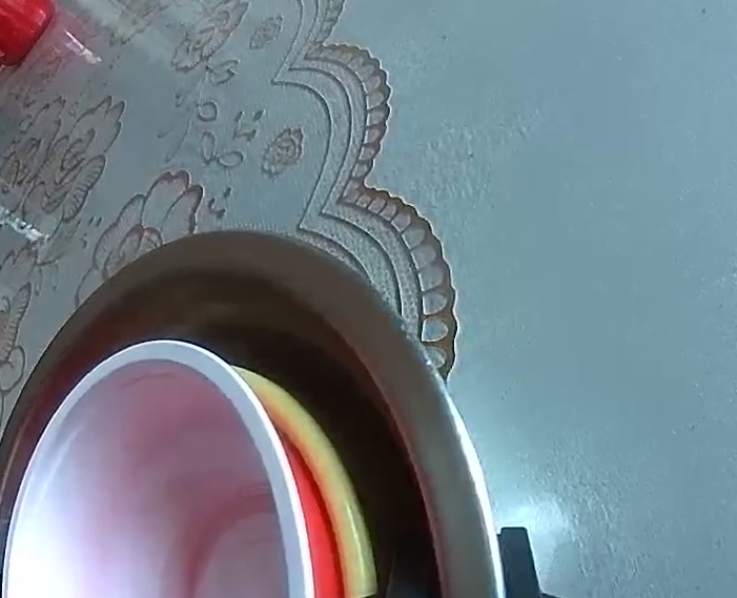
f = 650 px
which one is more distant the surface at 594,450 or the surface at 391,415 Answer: the surface at 594,450
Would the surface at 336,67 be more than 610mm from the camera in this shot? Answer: no
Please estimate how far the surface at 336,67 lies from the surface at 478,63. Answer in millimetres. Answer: about 67mm
